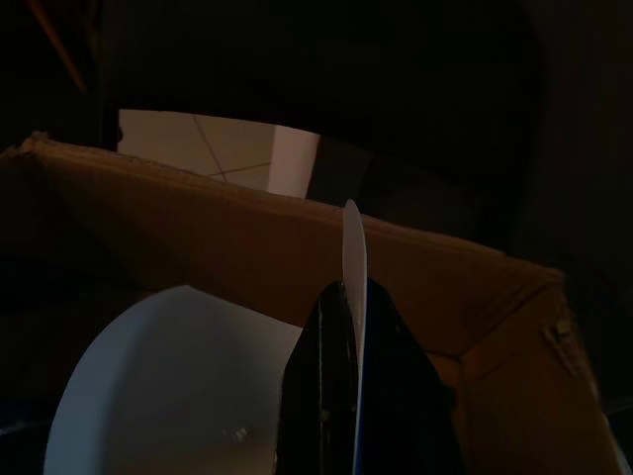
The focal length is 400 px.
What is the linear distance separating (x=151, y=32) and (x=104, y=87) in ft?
0.20

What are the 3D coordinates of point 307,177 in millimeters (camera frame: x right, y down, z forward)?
(-17, -93, 681)

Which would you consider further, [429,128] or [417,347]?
[429,128]

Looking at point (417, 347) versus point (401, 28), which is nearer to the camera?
point (417, 347)

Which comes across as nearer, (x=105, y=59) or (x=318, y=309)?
(x=318, y=309)

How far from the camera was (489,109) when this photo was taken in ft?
1.22

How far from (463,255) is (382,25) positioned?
8.27 inches

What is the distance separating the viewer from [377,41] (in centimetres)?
35.3

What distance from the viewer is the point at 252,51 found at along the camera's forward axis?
0.35 meters

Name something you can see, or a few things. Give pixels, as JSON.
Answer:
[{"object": "thin white scrap", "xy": [352, 237]}]

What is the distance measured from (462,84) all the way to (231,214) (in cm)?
23.9

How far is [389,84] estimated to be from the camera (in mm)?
365

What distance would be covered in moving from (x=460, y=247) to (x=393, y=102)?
156mm

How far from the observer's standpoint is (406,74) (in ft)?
1.19

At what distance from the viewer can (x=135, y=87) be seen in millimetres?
348

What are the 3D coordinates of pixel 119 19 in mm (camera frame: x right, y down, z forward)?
(-160, -172, 325)

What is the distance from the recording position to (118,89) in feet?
1.13

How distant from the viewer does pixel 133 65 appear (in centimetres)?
34.0
